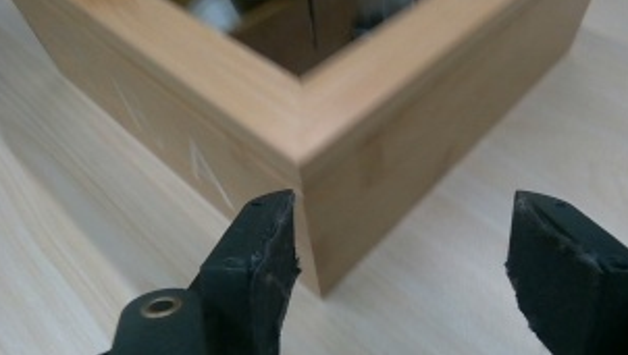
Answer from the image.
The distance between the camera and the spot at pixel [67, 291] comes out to 201 millimeters.
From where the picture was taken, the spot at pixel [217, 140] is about 158 millimeters away.
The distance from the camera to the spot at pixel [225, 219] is 218 millimeters.
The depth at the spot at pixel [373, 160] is 153 millimeters.
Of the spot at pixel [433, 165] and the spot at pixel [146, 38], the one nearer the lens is the spot at pixel [146, 38].
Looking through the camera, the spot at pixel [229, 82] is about 144 millimeters away.
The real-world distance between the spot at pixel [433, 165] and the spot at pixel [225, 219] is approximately 100 millimeters.
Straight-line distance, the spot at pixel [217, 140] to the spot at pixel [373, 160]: 53 millimeters.
